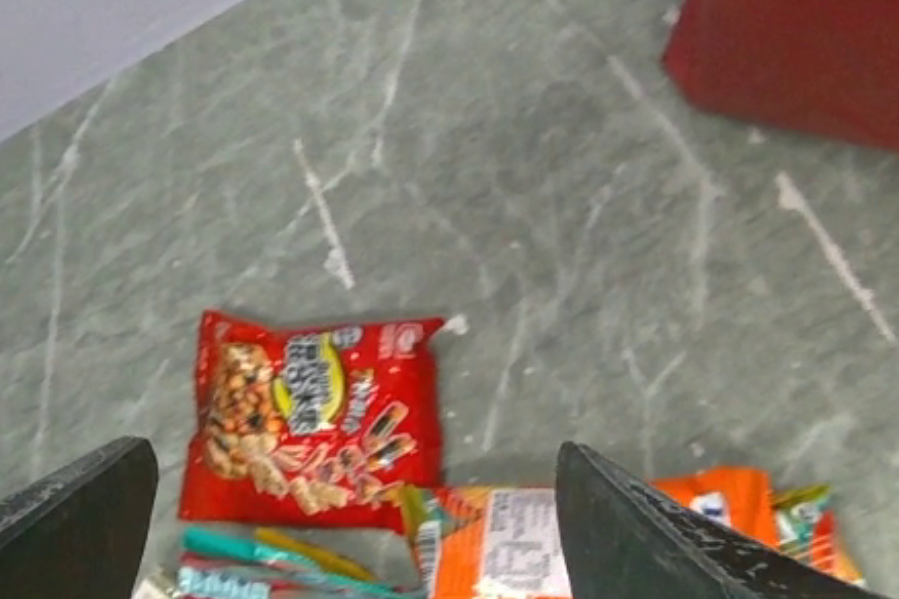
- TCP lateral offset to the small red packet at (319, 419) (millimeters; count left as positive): 36
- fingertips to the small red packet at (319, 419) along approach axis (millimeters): 159
